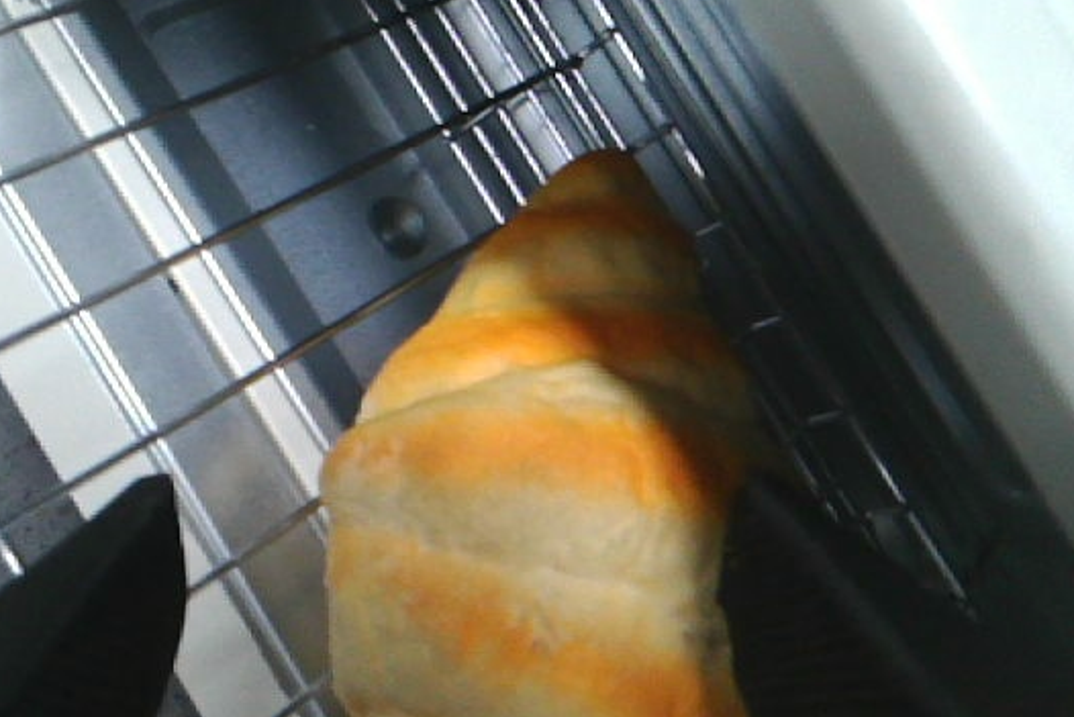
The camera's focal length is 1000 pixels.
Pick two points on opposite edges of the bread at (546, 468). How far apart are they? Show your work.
True span ≈ 6.1 cm
Edges: (325, 468), (748, 468)
Apparent span = 748 − 325 = 423 px
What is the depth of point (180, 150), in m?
0.21
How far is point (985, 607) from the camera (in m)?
0.25
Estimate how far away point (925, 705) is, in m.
0.07
